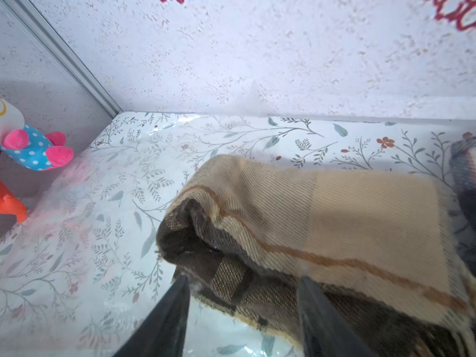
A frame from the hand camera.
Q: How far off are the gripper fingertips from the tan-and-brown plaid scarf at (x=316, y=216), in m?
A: 0.110 m
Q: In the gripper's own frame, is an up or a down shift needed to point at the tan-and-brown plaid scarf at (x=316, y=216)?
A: down
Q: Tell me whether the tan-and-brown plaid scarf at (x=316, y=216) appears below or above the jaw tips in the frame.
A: above
